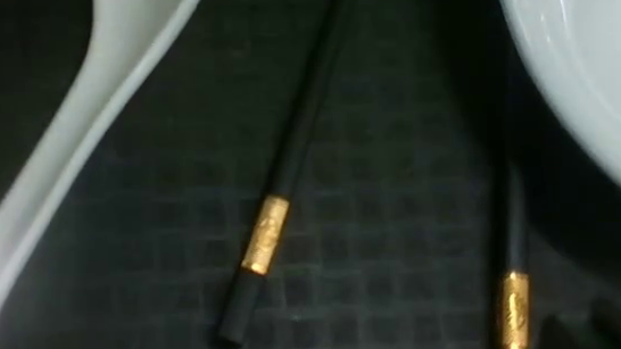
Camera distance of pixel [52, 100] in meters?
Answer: 0.272m
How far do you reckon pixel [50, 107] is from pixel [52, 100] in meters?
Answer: 0.002m
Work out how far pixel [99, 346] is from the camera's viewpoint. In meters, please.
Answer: 0.253m
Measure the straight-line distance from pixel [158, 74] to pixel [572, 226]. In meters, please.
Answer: 0.119m
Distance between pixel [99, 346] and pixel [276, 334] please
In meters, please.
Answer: 0.044m
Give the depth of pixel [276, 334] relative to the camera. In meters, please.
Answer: 0.261m
